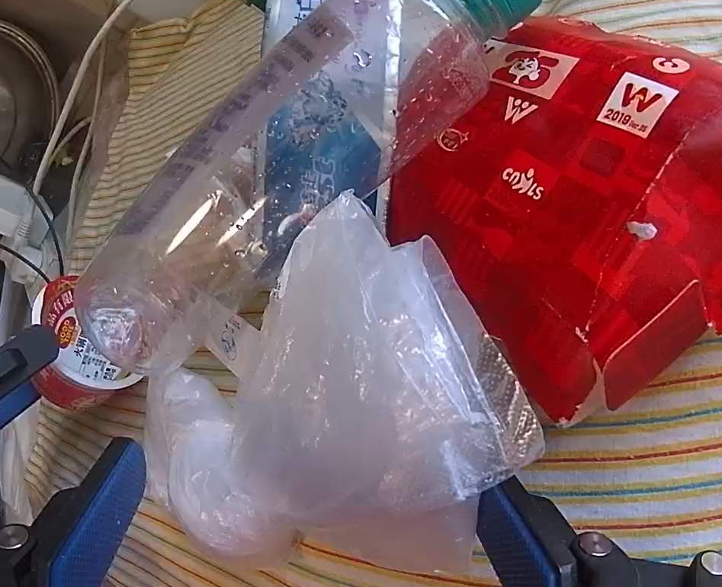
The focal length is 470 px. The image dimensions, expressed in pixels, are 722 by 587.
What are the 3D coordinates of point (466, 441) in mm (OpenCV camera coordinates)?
(19, 26, 79)

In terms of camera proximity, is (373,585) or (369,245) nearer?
(369,245)

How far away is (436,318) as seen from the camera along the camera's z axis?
8.6 centimetres

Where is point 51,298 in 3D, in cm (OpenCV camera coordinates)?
(-15.2, 0.1, 19.5)

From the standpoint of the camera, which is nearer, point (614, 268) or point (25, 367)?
point (614, 268)

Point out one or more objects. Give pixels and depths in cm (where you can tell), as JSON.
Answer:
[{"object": "clear plastic bag", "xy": [354, 396]}, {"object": "red paper box", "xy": [621, 213], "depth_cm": 8.3}, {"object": "bottle", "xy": [293, 122]}, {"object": "can", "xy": [65, 351]}]

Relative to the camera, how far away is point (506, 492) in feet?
0.28

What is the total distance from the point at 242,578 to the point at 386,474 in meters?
0.12

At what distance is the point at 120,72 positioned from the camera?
375 millimetres

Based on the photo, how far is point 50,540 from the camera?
6.0 cm

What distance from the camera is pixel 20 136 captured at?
0.47m

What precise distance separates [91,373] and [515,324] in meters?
0.19

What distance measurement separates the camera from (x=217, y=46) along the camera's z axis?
320 mm

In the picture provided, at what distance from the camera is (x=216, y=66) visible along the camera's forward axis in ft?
1.01

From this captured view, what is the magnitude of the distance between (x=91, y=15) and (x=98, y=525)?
1.613 ft

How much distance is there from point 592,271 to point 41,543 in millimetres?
114

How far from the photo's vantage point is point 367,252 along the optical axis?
93mm
